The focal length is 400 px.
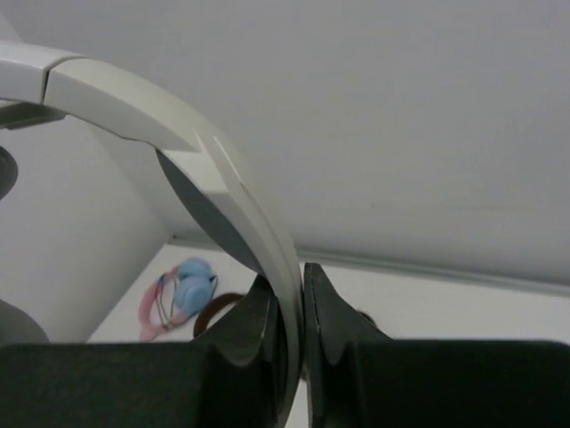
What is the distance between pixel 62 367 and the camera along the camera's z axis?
33 millimetres

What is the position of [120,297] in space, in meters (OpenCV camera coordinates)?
(-0.503, 0.255, 1.226)

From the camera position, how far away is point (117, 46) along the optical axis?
0.829m

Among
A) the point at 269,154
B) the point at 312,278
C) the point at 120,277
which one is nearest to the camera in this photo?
the point at 312,278

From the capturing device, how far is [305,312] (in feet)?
0.365

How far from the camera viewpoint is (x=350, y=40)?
585 mm

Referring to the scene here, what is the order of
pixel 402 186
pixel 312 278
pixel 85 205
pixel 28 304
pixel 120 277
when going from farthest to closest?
pixel 120 277 → pixel 85 205 → pixel 28 304 → pixel 402 186 → pixel 312 278

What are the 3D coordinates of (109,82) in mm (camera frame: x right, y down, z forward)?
(-41, -31, 93)

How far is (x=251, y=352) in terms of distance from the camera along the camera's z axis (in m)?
0.069

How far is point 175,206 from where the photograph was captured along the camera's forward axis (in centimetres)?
119.7

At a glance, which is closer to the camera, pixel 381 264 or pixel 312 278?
pixel 312 278

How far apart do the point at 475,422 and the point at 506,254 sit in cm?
80.7

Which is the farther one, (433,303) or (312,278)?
(433,303)

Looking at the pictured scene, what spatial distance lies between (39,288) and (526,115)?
3.749 feet

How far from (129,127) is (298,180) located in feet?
2.514

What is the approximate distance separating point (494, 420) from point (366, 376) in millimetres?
14

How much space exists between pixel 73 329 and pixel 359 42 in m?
1.052

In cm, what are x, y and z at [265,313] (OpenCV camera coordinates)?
(-0.5, 2.4, 9.7)

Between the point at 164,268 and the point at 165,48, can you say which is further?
the point at 164,268

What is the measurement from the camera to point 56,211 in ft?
3.469

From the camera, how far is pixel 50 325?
3.491 ft

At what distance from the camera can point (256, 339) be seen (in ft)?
0.262

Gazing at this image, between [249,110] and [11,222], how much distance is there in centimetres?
66.2
